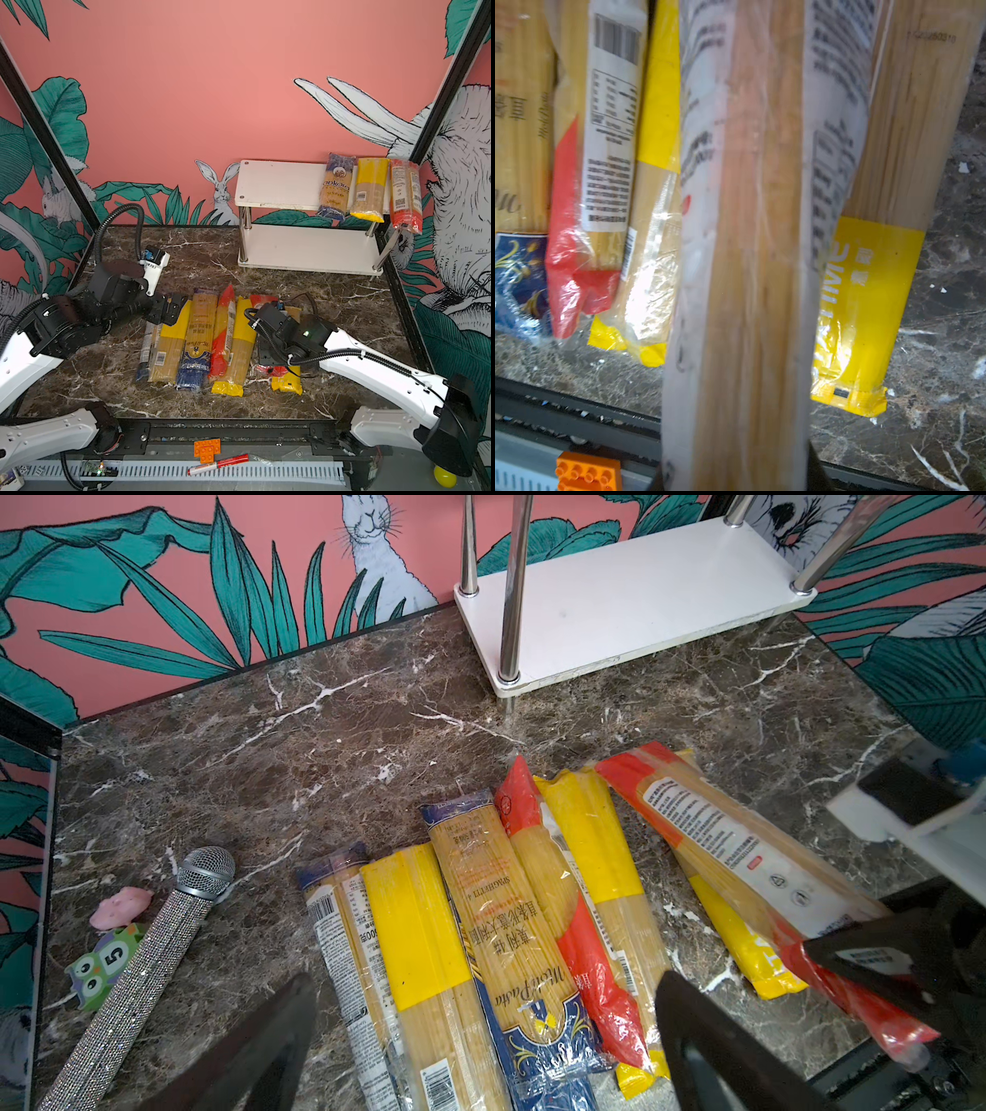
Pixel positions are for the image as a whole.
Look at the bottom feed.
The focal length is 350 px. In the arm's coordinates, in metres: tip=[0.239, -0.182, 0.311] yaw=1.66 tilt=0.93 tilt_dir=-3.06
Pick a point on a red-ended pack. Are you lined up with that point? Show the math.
Red-ended pack: pixel (720, 837)
Where the gripper would land if it went straight down: (477, 983)
Error right in the picture ≈ 0.194 m
Error up in the picture ≈ 0.096 m
Picture right, in the arm's axes = (cos(yaw), sin(yaw)) = (cos(1.66), sin(1.66)) = (-0.089, 0.996)
Picture up, in the arm's axes = (-sin(yaw), cos(yaw)) = (-0.996, -0.089)
Move = error right * picture right + error up * picture up = 0.194 * (-0.089, 0.996) + 0.096 * (-0.996, -0.089) = (-0.113, 0.185) m
New position = tip + move = (0.239, -0.182) + (-0.113, 0.185) = (0.126, 0.003) m
Length of the move = sqrt((-0.113)^2 + 0.185^2) = 0.217 m
Lined up (within 0.02 m)? 0.217 >= 0.02, so no
